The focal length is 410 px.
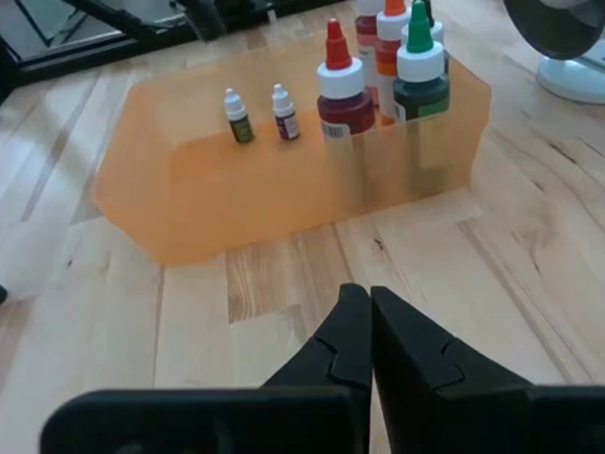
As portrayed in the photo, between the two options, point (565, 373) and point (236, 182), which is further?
point (236, 182)

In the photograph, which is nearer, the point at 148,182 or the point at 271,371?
the point at 271,371

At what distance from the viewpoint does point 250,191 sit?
0.25m

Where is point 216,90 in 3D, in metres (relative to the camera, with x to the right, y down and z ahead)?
(-0.078, -0.125, 0.379)

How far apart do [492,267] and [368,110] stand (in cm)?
11.8

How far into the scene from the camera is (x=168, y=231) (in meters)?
0.26

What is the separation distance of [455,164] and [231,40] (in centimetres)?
47.2

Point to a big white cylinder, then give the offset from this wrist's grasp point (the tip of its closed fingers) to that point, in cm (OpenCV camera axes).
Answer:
[593, 39], offset (18.2, -14.8, 15.8)

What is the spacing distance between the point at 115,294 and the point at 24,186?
0.734ft

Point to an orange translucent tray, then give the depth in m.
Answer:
(291, 165), 0.241 m

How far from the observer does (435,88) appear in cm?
23.3

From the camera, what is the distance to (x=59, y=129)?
510 millimetres

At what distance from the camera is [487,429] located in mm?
42

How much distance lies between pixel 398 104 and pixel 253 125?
0.19 m

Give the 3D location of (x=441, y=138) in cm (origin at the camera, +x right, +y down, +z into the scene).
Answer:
(8.6, -5.5, 24.7)

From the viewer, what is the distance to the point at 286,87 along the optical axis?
0.39m

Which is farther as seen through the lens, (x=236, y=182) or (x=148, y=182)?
(x=148, y=182)

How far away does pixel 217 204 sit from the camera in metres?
0.26

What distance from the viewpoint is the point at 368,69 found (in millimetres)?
355
